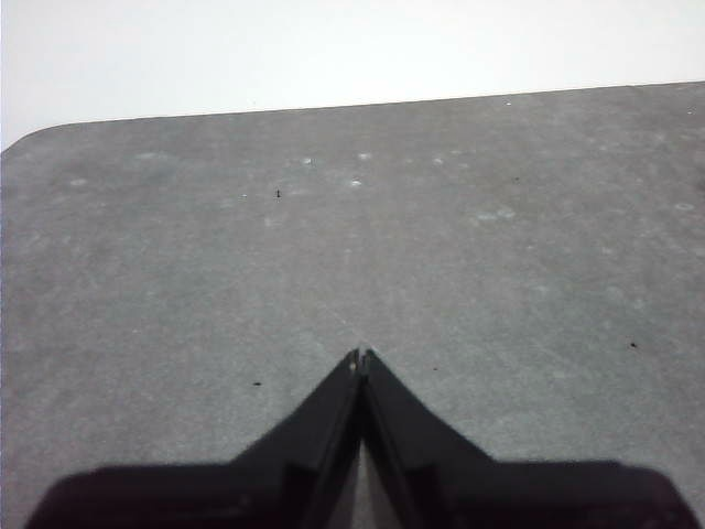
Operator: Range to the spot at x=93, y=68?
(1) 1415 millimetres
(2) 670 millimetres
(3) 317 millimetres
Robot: 2
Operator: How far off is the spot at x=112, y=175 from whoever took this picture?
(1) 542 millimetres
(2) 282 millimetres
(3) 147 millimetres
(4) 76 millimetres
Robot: 1
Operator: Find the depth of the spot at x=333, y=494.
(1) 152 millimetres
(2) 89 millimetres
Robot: 2
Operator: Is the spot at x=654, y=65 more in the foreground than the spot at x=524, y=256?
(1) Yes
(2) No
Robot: 2
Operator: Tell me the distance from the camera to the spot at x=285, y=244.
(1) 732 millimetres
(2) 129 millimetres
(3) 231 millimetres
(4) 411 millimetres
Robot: 4
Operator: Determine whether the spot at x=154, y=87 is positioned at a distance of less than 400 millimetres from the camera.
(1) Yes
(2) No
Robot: 2
